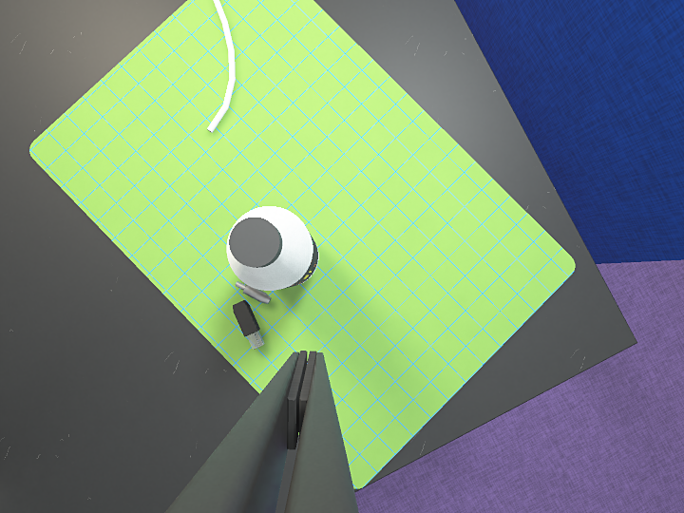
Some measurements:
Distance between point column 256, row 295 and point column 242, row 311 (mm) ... 20 millimeters
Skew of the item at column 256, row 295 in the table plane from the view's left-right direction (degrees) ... 28°
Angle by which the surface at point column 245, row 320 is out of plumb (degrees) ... 90°
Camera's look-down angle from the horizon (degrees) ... 87°
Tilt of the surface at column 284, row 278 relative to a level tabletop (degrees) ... 62°
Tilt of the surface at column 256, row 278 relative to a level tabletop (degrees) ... 62°
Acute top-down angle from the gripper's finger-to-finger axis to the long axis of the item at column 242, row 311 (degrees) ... 64°
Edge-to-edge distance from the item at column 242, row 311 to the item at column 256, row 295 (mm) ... 6 millimeters
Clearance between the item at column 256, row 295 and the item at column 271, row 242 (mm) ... 12 millimeters
